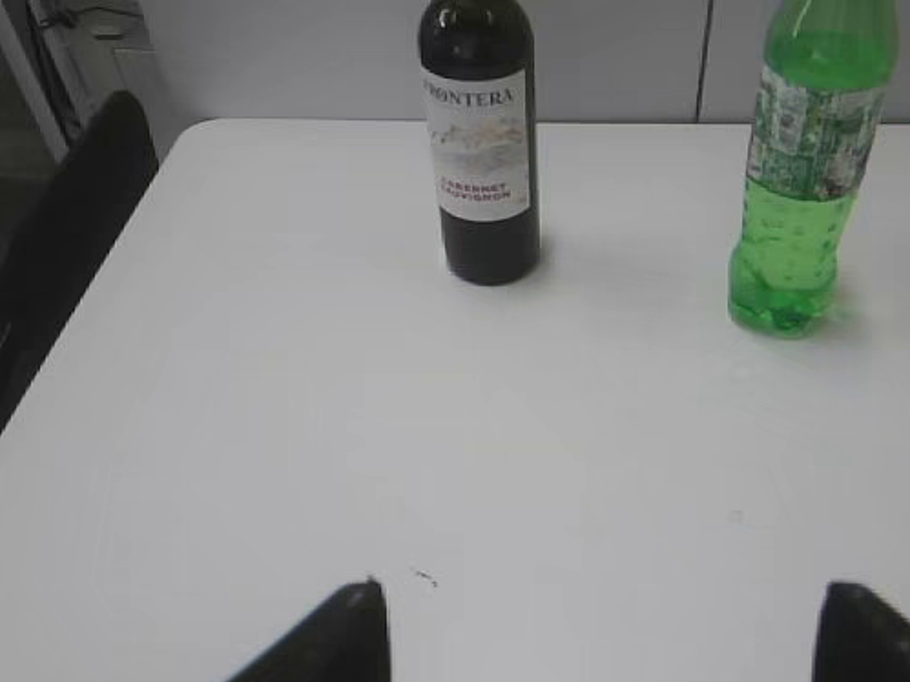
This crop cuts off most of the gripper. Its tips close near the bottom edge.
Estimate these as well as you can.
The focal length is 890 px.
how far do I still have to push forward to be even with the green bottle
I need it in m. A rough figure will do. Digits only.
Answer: 0.36
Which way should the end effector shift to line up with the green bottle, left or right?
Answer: right
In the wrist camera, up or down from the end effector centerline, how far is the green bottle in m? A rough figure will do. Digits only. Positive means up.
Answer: +0.02
